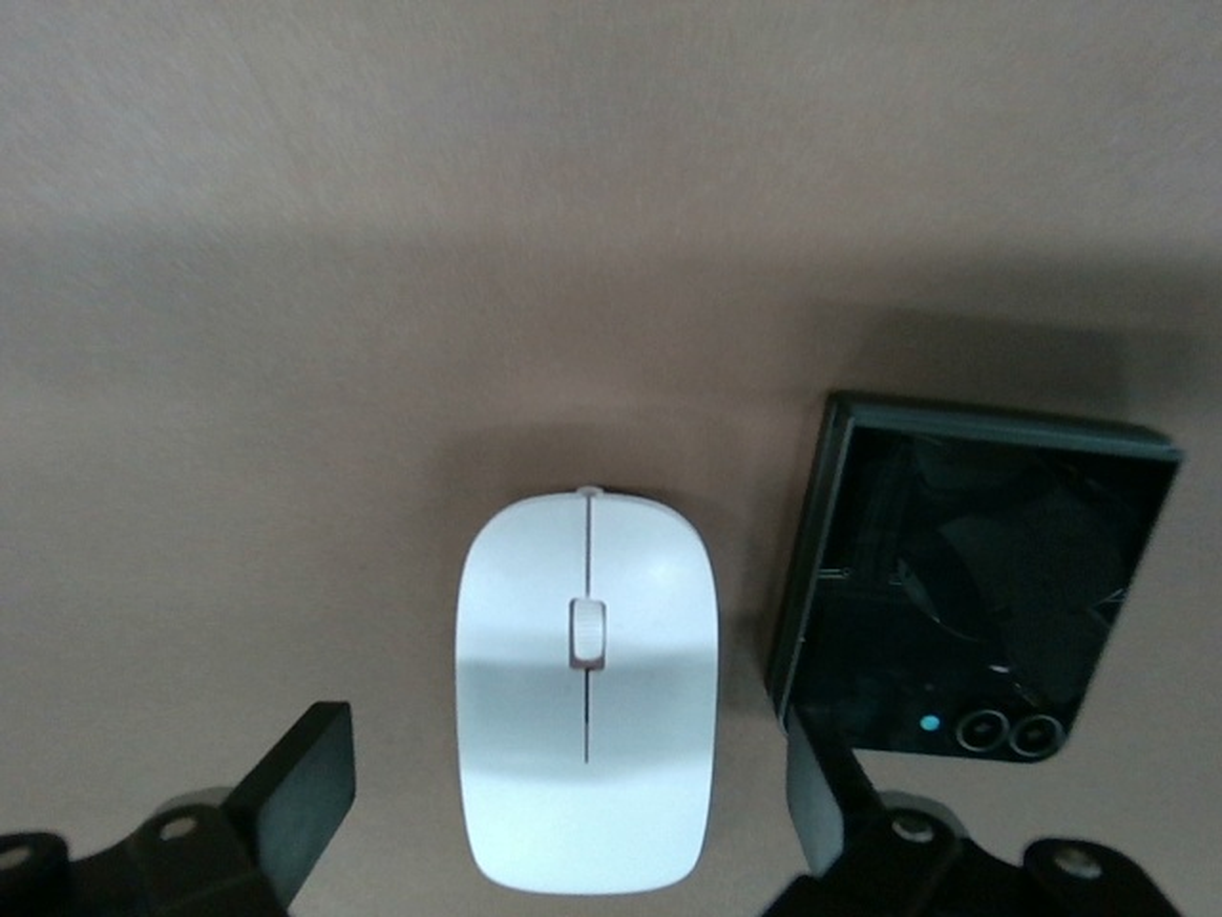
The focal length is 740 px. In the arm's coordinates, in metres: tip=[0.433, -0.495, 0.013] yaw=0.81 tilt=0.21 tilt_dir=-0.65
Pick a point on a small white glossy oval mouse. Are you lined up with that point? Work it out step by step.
Small white glossy oval mouse: pixel (589, 711)
Going straight down, the gripper lands at: (570, 746)
Error right in the picture ≈ 0.005 m
Error up in the picture ≈ 0.013 m
Picture right, in the arm's axes = (cos(yaw), sin(yaw)) = (cos(0.81), sin(0.81)) = (0.689, 0.724)
Picture up, in the arm's axes = (-sin(yaw), cos(yaw)) = (-0.724, 0.689)
Move = error right · picture right + error up · picture up = 0.005 · (0.689, 0.724) + 0.013 · (-0.724, 0.689) = (-0.006, 0.013) m
Target = tip + move = (0.433, -0.495) + (-0.006, 0.013) = (0.427, -0.482) m
Length of the move = √((-0.006)² + 0.013²) = 0.014 m
Lined up (within 0.02 m)? 0.014 < 0.02, so yes
